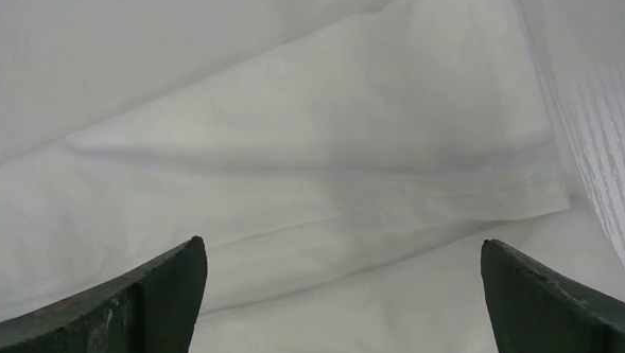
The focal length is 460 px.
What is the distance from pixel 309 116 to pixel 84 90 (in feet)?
0.519

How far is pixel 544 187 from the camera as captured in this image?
204 millimetres

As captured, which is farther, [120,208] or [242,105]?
[120,208]

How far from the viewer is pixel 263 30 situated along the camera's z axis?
0.259 meters

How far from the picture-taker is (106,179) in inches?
12.01

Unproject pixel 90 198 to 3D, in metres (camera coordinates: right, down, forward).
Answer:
(-0.143, 0.015, 0.311)

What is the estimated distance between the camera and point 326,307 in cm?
25.0

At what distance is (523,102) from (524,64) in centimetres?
1.8

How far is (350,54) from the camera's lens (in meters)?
0.239

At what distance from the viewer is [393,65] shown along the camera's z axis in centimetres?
23.1

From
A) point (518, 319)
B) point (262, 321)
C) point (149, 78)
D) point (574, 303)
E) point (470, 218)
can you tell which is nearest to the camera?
point (574, 303)

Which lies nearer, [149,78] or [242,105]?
[242,105]

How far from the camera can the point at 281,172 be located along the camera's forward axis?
0.257m

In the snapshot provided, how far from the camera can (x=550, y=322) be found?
0.093m

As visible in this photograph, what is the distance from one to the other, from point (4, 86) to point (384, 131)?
0.895ft

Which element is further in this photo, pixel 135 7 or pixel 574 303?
pixel 135 7

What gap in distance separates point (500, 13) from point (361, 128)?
0.087m

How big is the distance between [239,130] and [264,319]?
10.9cm

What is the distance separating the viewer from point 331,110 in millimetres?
244

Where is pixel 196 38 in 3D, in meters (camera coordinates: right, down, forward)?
(-0.067, -0.080, 0.275)

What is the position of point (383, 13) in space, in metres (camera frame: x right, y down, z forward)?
(0.037, -0.083, 0.232)

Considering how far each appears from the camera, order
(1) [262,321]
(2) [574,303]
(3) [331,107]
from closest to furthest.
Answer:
(2) [574,303] → (3) [331,107] → (1) [262,321]

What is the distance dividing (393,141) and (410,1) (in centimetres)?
7.0
